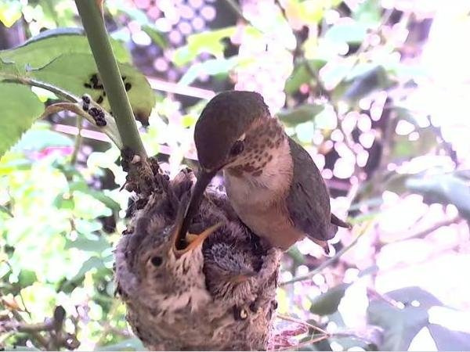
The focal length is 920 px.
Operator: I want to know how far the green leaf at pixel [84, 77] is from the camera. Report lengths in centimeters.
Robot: Approximately 21.8 cm
